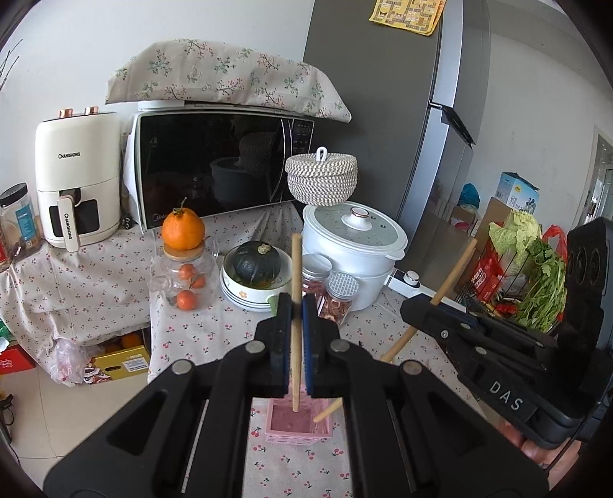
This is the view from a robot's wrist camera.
Q: does pixel <486, 195> exceed 400 cm in distance from the camera
A: No.
Q: Who's farther from the camera here, pixel <236, 146> or pixel <205, 84>?
A: pixel <236, 146>
Q: Tell me the distance between pixel <146, 298> and pixel <205, 84>. [cm] Roughly is fine. Just the number.
A: 53
Q: Find the distance between pixel <146, 298> and the camera. [cm] Roughly is fine. Just the number.
A: 52
Q: Nearer to camera: pixel <445, 261>, or pixel <485, 247>?
A: pixel <485, 247>
